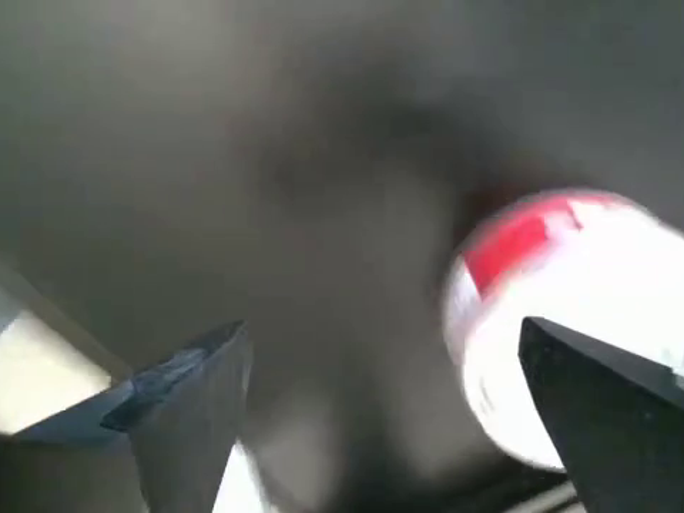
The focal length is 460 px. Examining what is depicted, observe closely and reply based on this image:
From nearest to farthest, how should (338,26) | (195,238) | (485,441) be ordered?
(338,26) < (195,238) < (485,441)

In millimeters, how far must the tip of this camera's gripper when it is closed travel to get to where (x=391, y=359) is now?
71

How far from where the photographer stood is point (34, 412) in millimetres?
189

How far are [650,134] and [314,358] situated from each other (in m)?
0.136

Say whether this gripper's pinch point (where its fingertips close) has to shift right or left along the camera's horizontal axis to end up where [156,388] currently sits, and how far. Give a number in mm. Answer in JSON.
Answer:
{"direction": "left", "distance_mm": 39}

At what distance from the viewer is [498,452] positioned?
0.196 meters

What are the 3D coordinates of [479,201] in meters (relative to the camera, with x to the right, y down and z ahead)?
(0.045, -0.018, 0.151)

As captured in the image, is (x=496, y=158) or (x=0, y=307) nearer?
(x=496, y=158)

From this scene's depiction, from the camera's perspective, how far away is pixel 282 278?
163 millimetres

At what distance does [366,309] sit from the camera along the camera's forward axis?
16.8 centimetres

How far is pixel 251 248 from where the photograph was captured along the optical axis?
0.159 metres

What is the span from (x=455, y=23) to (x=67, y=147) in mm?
123

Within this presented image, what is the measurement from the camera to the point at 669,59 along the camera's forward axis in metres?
0.134

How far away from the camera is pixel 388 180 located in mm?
149

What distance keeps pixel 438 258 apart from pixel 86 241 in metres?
0.121

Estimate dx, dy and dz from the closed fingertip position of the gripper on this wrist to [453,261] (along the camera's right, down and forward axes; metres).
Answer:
(0.028, -0.017, 0.051)

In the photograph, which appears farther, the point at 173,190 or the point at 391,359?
the point at 391,359

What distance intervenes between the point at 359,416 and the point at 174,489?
0.417 ft

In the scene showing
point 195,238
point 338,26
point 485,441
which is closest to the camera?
point 338,26

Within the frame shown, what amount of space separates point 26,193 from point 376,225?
0.116m

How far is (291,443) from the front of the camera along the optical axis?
0.639ft

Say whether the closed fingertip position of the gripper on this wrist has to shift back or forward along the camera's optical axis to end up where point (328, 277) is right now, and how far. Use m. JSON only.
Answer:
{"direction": "forward", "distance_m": 0.054}

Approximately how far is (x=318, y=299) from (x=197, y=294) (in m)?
0.043

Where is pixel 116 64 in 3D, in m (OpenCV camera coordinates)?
(-0.066, -0.056, 0.135)

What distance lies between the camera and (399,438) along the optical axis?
0.193 m

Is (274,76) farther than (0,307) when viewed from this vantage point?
No

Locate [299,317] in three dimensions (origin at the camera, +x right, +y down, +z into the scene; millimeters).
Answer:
(-15, 22, 169)
